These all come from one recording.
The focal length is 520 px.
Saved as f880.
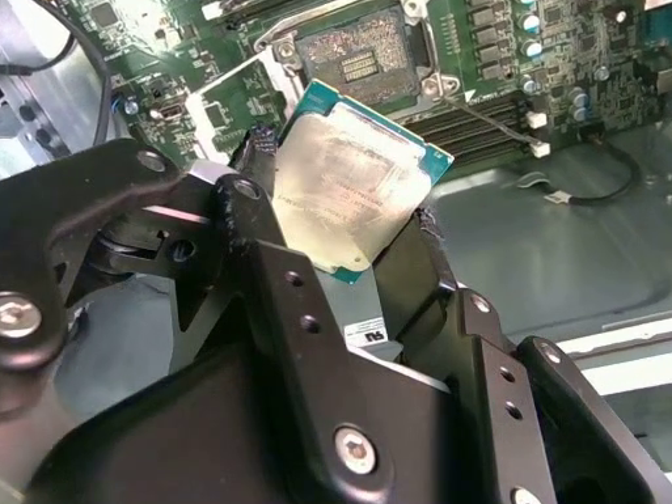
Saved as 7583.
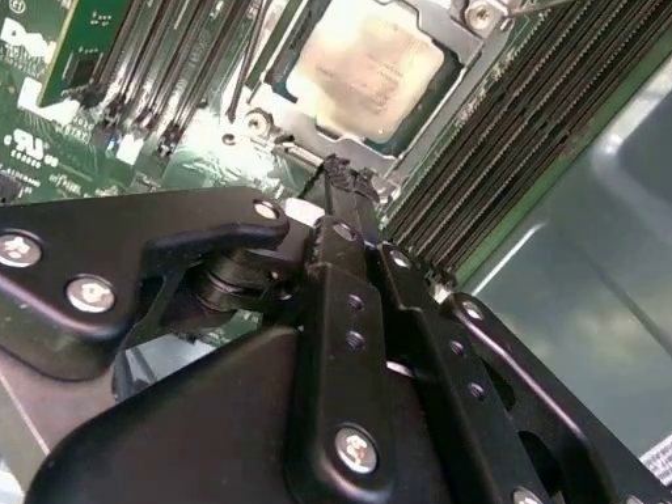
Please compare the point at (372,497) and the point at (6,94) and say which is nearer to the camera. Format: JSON {"estimate": "point at (372,497)"}
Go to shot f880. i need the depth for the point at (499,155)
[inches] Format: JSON {"estimate_in": 12.8}
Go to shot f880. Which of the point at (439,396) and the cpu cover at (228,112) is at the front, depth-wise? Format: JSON {"estimate": "point at (439,396)"}
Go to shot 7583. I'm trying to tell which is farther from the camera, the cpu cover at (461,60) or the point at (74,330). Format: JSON {"estimate": "cpu cover at (461,60)"}
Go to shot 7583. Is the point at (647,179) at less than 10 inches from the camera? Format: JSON {"estimate": true}
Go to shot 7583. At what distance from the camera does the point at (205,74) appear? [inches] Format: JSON {"estimate_in": 6.9}
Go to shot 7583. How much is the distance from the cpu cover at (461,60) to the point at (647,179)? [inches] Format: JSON {"estimate_in": 2.9}
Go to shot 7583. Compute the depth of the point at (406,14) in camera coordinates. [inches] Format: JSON {"estimate_in": 6.5}
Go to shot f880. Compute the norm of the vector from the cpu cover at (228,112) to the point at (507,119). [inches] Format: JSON {"estimate_in": 6.5}
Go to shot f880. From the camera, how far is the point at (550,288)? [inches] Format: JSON {"estimate_in": 10.0}
